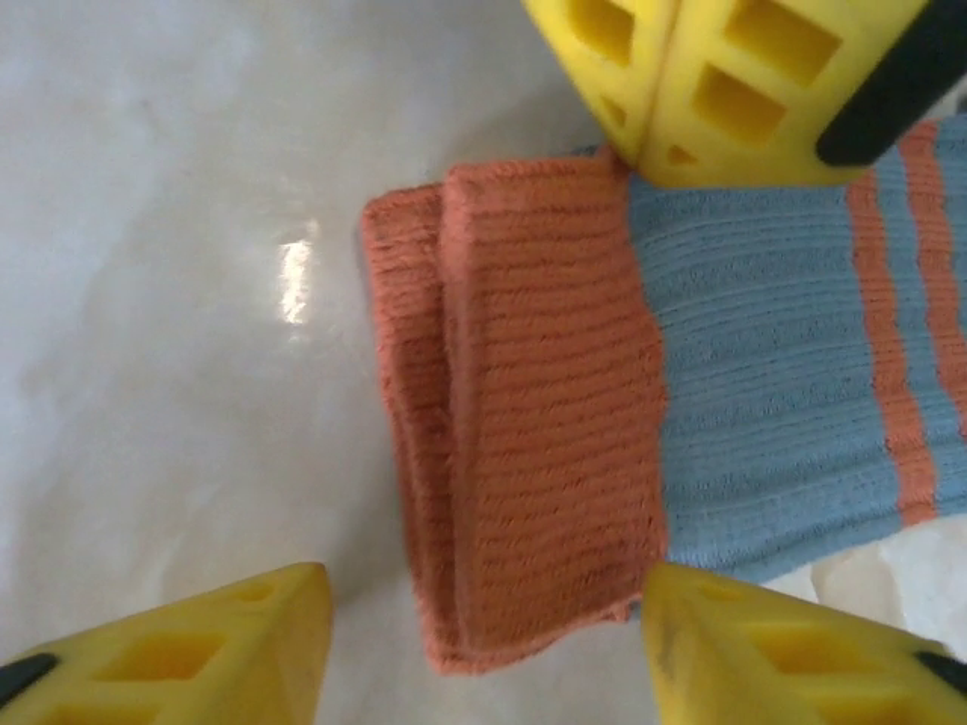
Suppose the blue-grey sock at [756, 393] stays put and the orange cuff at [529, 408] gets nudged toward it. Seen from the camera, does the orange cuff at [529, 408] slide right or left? right
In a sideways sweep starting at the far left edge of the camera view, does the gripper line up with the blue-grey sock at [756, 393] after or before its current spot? after
